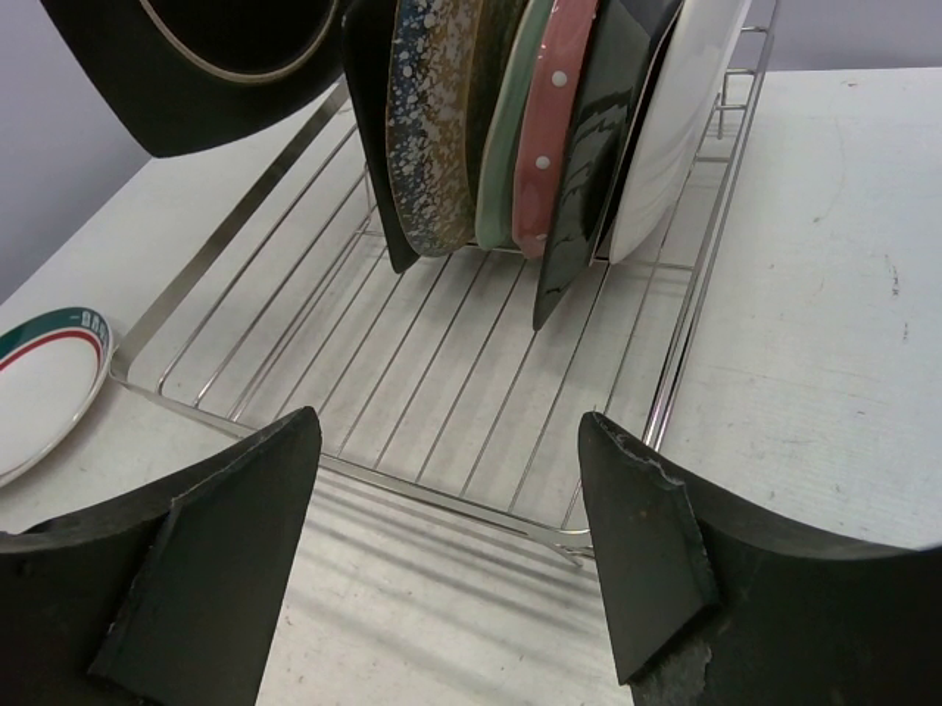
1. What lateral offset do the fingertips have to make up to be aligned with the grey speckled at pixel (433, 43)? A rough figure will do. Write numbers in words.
left by eleven millimetres
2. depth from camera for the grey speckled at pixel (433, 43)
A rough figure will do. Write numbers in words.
two hundred forty-five millimetres
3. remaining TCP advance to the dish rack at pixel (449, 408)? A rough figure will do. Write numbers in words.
one hundred thirty-eight millimetres
